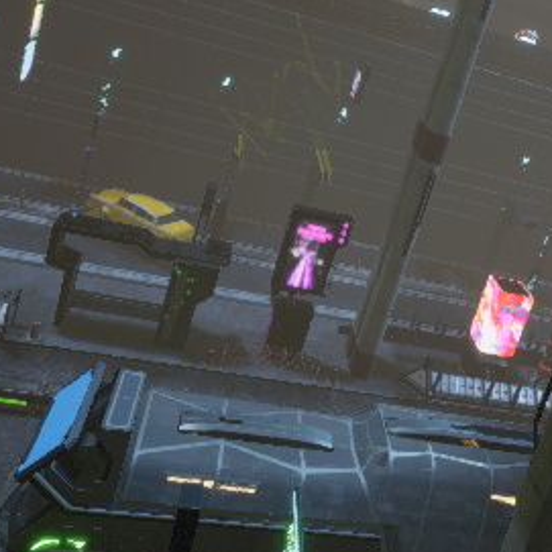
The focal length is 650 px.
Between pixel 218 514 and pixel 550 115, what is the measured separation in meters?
30.3

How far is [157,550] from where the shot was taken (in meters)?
15.3

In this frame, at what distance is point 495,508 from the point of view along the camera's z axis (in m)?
16.4

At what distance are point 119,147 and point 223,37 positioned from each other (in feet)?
26.6

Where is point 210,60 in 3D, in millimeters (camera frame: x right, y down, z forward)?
(-3464, -11516, 34228)

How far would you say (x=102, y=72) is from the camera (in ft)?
114

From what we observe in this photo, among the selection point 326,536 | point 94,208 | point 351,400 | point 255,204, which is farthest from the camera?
point 255,204

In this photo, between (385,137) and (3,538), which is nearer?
(3,538)

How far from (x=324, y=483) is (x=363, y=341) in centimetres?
909

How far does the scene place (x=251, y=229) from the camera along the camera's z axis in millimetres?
37125

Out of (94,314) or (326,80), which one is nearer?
(94,314)

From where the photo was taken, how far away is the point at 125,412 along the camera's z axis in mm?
14988

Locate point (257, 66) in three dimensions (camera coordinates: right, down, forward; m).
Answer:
(-1.02, -11.30, 34.29)

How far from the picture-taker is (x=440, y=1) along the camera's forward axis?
4879cm

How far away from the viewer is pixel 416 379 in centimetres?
2683

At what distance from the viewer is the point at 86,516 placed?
1485 centimetres

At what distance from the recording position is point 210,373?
25343 mm

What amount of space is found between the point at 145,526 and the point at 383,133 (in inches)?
1033

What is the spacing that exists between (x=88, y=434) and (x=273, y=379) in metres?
11.4

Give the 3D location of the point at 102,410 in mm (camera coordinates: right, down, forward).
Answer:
(-3309, 2476, 15028)

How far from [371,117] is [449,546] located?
2431 cm

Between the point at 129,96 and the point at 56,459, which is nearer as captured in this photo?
the point at 56,459

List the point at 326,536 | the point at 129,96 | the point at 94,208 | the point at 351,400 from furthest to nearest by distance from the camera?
the point at 129,96, the point at 94,208, the point at 351,400, the point at 326,536
